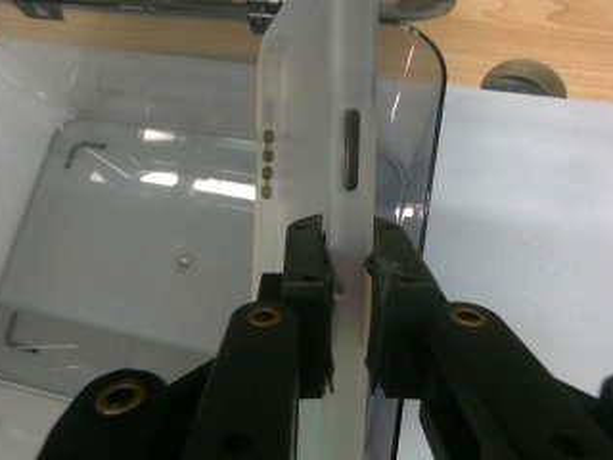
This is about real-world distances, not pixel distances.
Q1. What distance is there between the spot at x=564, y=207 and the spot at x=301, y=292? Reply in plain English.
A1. Straight-line distance, the spot at x=564, y=207 to the spot at x=301, y=292: 7.7 inches.

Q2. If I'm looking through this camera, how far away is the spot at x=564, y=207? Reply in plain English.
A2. The scene depth at the spot at x=564, y=207 is 8.5 inches.

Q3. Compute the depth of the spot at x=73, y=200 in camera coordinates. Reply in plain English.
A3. From where the picture was taken, the spot at x=73, y=200 is about 9.8 inches away.

